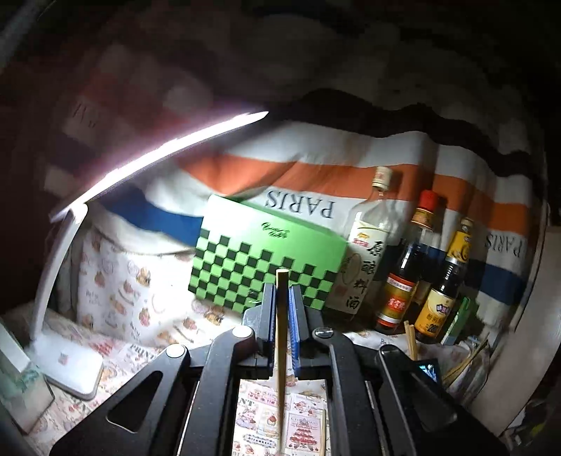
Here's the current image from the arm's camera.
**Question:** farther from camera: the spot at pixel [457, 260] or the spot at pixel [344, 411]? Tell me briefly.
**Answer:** The spot at pixel [457, 260] is deeper.

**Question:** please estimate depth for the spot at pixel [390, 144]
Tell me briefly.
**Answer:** It's 34 cm away.

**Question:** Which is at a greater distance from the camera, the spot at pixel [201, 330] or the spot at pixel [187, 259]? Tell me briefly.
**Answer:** The spot at pixel [187, 259] sits farther back.

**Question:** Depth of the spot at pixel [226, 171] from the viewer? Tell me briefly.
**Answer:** Roughly 32 cm from the viewpoint.

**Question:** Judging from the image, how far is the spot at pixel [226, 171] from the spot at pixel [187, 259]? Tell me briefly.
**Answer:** It comes to 16 cm.

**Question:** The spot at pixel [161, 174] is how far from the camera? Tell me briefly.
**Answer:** The spot at pixel [161, 174] sits about 28 cm away.

